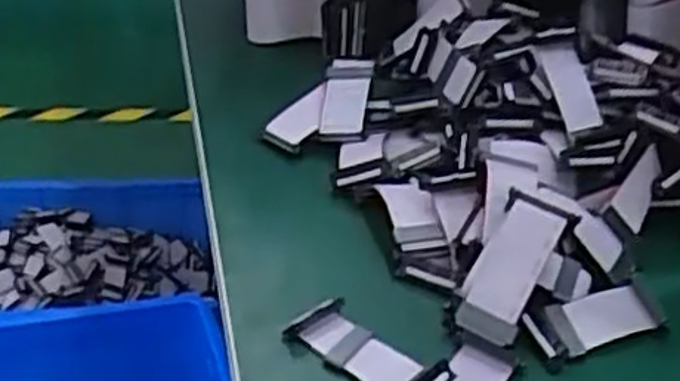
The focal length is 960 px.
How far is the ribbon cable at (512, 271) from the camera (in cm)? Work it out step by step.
Edge pixels: (544, 202), (479, 339)
Real span: about 9.1 cm
Span in pixels = sqrt((544 - 479)^2 + (339 - 202)^2) = 152 px
Distance from the camera = focal length * real span / span in pixels = 960 * 9.1 / 152 = 57.5 cm
